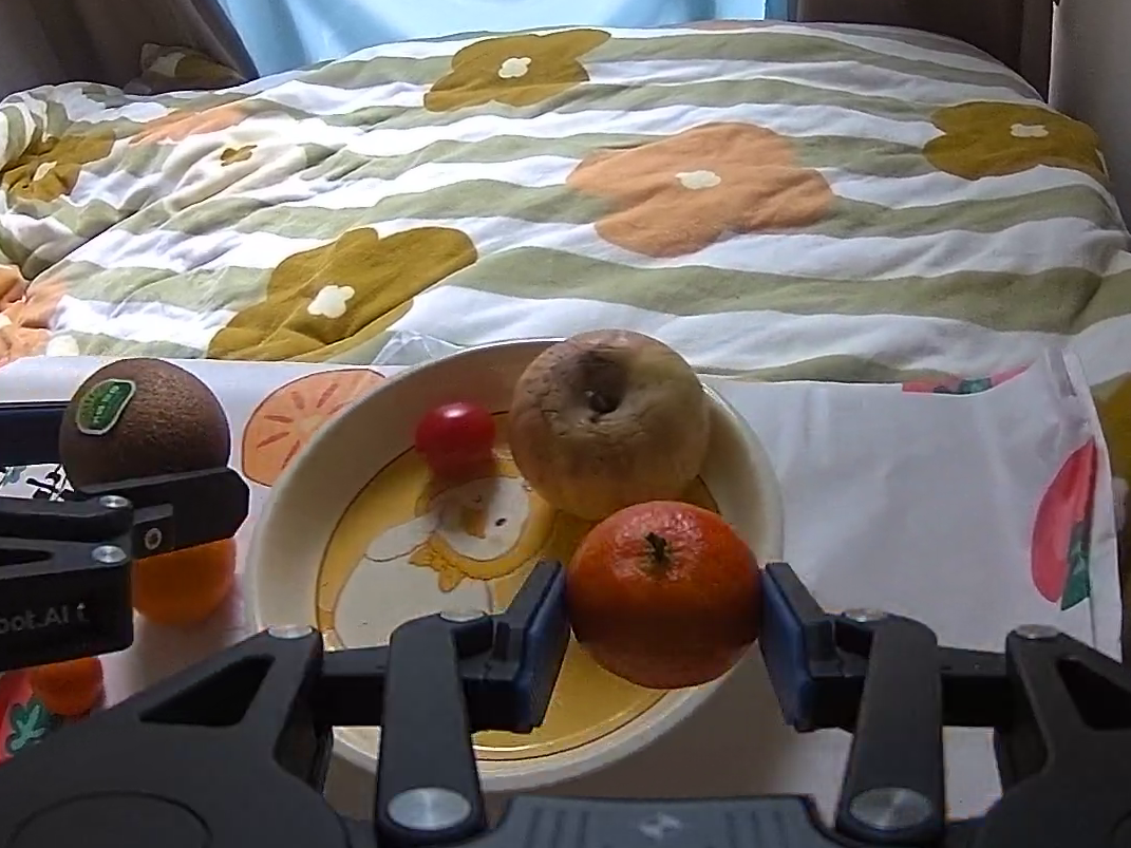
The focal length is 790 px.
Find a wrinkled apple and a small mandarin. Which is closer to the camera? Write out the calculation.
Wrinkled apple: pixel (611, 422), depth: about 26.7 cm
Small mandarin: pixel (68, 683), depth: about 24.0 cm
Compare the depths: 24.0 < 26.7
Closer to the camera: small mandarin
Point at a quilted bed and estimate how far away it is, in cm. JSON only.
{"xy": [648, 190], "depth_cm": 84.0}
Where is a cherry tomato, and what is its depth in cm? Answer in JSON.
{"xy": [455, 433], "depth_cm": 31.8}
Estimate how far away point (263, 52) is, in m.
1.534
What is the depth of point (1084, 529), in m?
0.246
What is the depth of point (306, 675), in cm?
8.1
